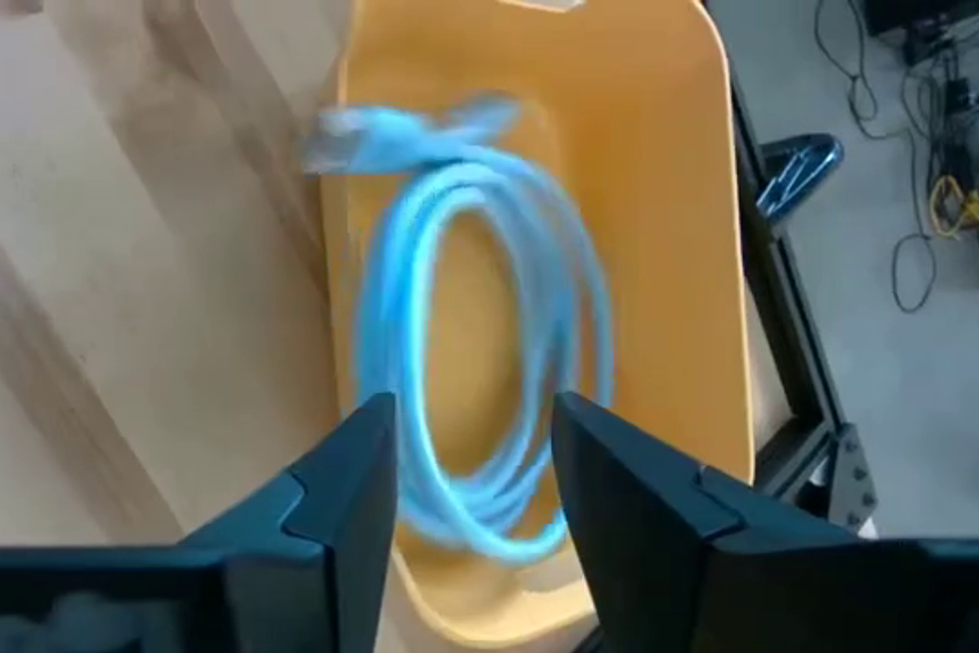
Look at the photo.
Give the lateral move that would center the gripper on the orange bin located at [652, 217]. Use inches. right: 3.1
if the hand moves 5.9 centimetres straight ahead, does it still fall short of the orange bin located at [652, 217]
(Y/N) Y
